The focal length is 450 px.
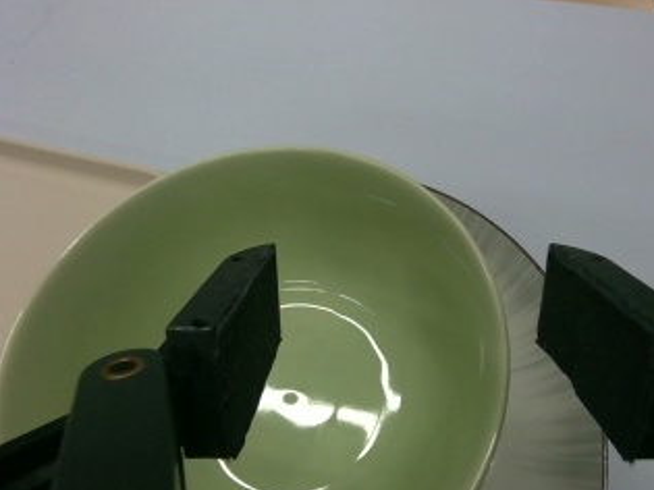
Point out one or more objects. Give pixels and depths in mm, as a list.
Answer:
- green bowl (347, 268): 164 mm

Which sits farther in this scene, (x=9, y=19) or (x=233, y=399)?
(x=9, y=19)

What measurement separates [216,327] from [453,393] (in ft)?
0.28

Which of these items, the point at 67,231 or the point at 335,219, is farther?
the point at 67,231

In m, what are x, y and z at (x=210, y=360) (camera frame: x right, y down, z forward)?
(-0.017, 0.017, 0.069)

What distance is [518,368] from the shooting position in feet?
0.50

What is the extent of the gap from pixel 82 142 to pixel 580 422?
27.7cm

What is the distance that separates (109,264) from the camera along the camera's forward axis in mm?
136

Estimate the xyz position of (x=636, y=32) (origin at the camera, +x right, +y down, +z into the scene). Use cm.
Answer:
(20.1, -13.9, 27.4)

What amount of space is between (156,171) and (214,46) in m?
0.12

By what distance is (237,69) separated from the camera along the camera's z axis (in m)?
0.29

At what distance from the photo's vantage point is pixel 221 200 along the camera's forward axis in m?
0.15

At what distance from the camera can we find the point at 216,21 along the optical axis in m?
0.33

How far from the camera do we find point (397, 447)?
14.2 centimetres

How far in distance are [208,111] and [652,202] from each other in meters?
0.24

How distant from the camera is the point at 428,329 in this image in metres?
0.14

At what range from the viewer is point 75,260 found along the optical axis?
0.13 meters

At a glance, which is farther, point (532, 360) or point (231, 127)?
point (231, 127)
